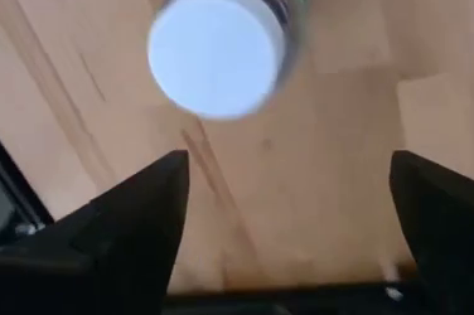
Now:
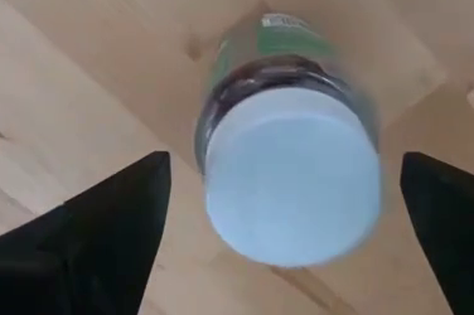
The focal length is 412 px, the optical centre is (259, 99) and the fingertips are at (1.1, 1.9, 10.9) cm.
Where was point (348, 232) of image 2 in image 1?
[237, 104]
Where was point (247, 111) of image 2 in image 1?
out of view
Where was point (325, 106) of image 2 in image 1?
[260, 11]
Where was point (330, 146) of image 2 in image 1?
[250, 39]
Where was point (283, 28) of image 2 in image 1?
out of view
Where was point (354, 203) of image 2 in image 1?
[248, 85]
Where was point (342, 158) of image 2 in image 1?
[253, 51]
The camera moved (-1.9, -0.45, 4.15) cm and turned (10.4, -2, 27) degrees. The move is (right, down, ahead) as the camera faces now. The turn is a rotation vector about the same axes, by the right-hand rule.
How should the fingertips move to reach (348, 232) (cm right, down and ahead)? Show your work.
In image 1: (237, 104)
Lens distortion: small
Corrected for the turn = (237, 104) rotated by (-10.4, 2, -27) degrees = (273, 183)
Disparity in x = 273 - 348 = -75 px
Pixels from centre = 273 - 259 = 14 px
Depth = (focal length · move right - pixels from centre · move ahead) / disparity = (412 · (-1.9) - 14 · 4.15) / (-75) = (-782.8 - 58.1) / (-75) = -840.9 / (-75) = 11.2 cm
Right of the camera = (x - centre x) · depth / focal length = (348 - 259) · 11.2 / 412 = 2.4 cm
Down from the camera = (y - centre y) · depth / focal length = (232 - 99) · 11.2 / 412 = 3.6 cm
Offset = (right, down, depth) - fingertips = (2.4, 3.6, 11.2) - (1.1, 1.9, 10.9) = (1.3, 1.7, 0.3) cm
Between the fingers? maybe
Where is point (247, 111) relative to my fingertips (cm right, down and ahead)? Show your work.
In image 1: out of view, so can't triangulate
Depth ≈ 11.0 cm
Right of the camera = (x - centre x) · depth / focal length = (247 - 259) · 11.0 / 412 = -0.3 cm
Down from the camera = (y - centre y) · depth / focal length = (111 - 99) · 11.0 / 412 = 0.3 cm
Offset = (right, down, depth) - fingertips = (-0.3, 0.3, 11.0) - (1.1, 1.9, 10.9) = (-1.4, -1.6, 0.1) cm
Between the fingers? maybe
